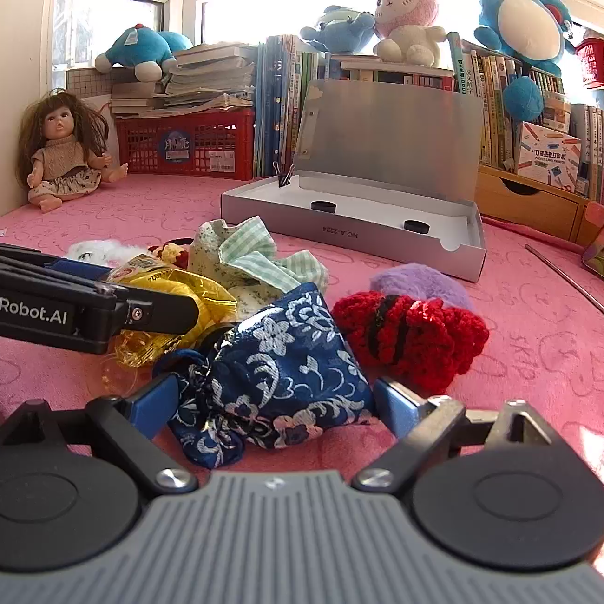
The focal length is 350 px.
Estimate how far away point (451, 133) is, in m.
0.46
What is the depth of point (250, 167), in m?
0.64
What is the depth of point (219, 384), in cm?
13.0
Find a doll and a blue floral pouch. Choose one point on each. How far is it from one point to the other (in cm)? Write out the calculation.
Doll: at (62, 149), depth ≈ 53.3 cm
Blue floral pouch: at (285, 372), depth ≈ 14.0 cm
Gap across the image ≈ 52.5 cm
Depth gap = 53.3 − 14.0 = 39.3 cm
Straight-line distance = √(gap across the image² + depth gap²) = √(52.5² + 39.3²) = 65.6 cm
